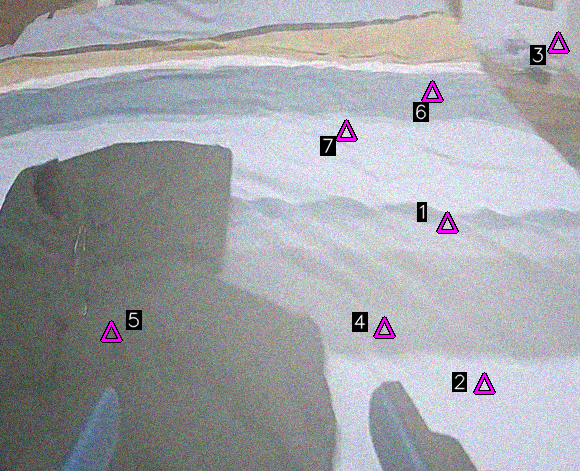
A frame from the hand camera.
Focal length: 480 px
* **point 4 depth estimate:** 44.9 cm
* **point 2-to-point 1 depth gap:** 19.8 cm
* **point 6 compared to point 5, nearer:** Point 5
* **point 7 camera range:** 82.0 cm
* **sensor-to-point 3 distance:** 154.6 cm
